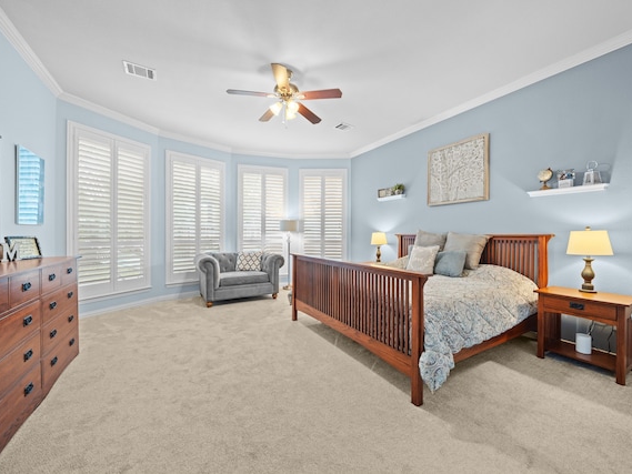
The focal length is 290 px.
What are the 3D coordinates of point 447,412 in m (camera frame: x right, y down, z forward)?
(0.83, 1.11, 1.84)

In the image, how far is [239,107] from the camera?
3.85 metres

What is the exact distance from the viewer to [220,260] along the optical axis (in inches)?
198

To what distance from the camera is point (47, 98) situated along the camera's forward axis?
326 centimetres

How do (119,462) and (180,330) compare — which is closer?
(119,462)

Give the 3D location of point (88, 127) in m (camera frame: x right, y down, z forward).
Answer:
(-2.97, -1.43, 3.81)

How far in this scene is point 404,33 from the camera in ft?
8.05

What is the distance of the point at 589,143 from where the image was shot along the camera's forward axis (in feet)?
8.94

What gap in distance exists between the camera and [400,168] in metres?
4.90

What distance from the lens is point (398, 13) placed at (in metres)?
2.24

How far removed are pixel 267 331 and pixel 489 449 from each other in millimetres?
2304

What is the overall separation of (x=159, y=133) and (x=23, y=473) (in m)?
4.50

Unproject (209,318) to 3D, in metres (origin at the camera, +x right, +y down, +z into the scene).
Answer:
(-1.40, 1.06, 3.82)

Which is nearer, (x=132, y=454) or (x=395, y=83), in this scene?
(x=132, y=454)

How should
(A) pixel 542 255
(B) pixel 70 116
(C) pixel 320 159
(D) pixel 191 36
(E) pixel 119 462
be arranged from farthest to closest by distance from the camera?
(C) pixel 320 159, (B) pixel 70 116, (A) pixel 542 255, (D) pixel 191 36, (E) pixel 119 462

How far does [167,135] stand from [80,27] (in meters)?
2.46

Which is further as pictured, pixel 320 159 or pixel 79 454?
pixel 320 159

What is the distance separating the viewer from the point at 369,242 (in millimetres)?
5654

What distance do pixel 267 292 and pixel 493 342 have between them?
3.31 metres

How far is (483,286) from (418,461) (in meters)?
1.70

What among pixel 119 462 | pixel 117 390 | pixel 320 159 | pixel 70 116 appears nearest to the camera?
pixel 119 462

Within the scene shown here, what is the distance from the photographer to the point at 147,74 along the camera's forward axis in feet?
10.2

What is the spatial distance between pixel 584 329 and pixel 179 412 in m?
3.55
